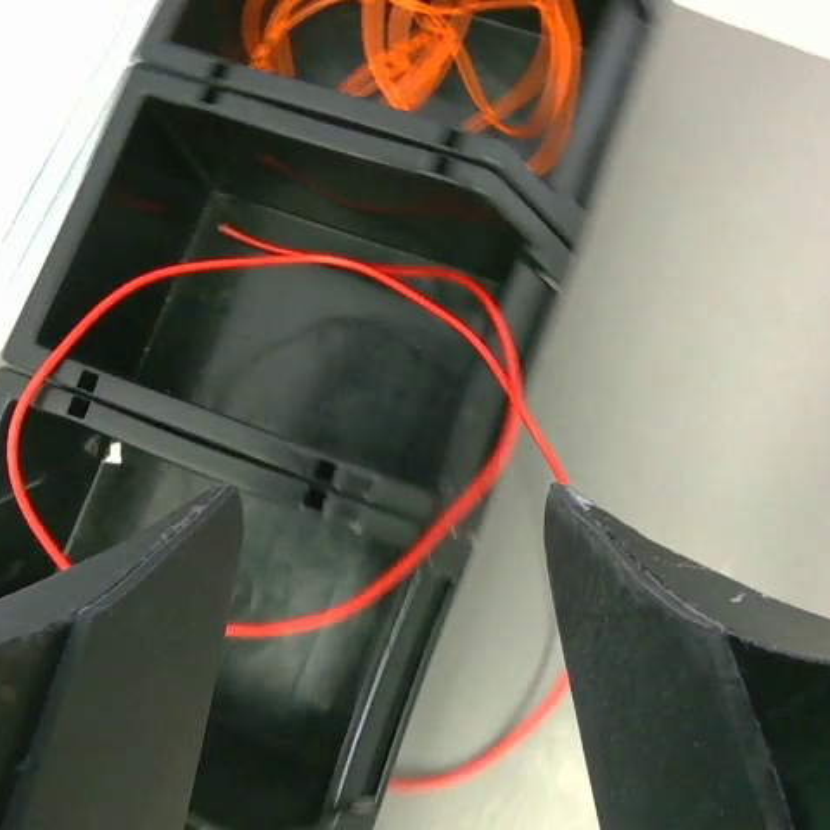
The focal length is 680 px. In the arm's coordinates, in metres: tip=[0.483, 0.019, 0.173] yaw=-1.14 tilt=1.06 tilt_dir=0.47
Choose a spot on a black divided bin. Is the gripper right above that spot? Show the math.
Black divided bin: at (343, 154)
Going straight down, the gripper lands at: (406, 516)
Offset right in the picture ≈ -0.021 m
Offset up in the picture ≈ 0.126 m
Picture right, in the arm's axes = (cos(yaw), sin(yaw)) = (cos(-1.14), sin(-1.14)) = (0.418, -0.909)
Picture up, in the arm's axes = (-sin(yaw), cos(yaw)) = (0.909, 0.418)
Move = offset right * picture right + offset up * picture up = -0.021 * (0.418, -0.909) + 0.126 * (0.909, 0.418) = (0.106, 0.072) m
New position = tip + move = (0.483, 0.019) + (0.106, 0.072) = (0.589, 0.091) m
Distance to move = sqrt(0.106^2 + 0.072^2) = 0.128 m
Lined up (within 0.02 m)? 0.128 >= 0.02, so no
